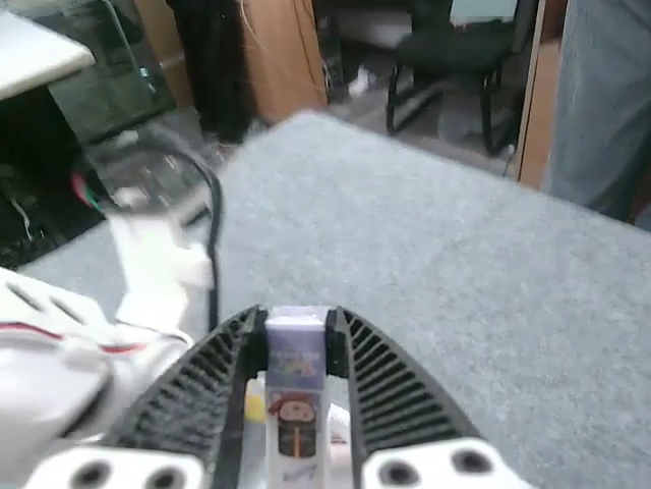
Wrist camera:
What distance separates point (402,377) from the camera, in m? 0.103 m
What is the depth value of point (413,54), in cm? 148.8 cm
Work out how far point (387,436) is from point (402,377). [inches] 0.7 in
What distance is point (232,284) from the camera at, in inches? 19.1 in
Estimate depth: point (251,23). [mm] 1671 mm
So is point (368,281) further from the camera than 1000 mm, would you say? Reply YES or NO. NO
